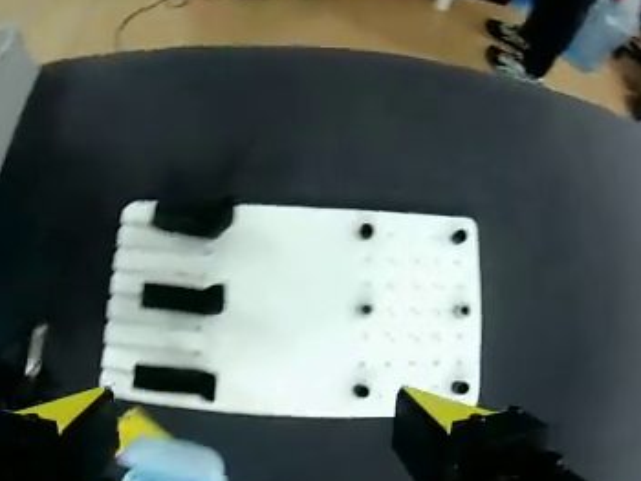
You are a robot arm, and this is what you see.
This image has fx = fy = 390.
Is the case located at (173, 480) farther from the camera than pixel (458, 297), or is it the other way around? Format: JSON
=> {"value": "pixel (458, 297)"}
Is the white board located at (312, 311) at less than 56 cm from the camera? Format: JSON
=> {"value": true}
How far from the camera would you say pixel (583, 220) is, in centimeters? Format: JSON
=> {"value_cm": 33.0}
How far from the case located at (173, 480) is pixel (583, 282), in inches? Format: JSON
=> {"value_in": 14.5}
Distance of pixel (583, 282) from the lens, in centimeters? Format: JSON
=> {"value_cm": 31.1}
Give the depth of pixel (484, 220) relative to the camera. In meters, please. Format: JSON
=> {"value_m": 0.319}
